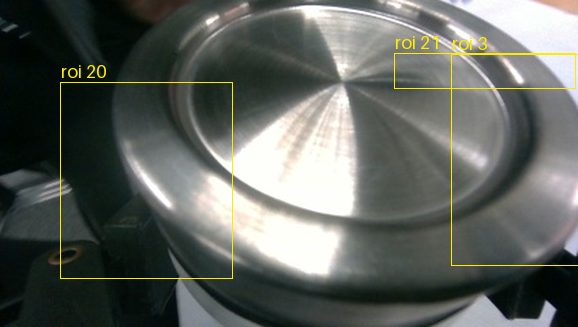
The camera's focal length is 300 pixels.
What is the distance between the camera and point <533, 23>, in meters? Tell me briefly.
Estimated at 0.364 m.
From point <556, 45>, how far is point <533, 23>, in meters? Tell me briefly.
Estimated: 0.055 m.
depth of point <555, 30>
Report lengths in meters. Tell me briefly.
It's 0.349 m away.
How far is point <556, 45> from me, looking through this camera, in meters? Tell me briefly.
Around 0.328 m.
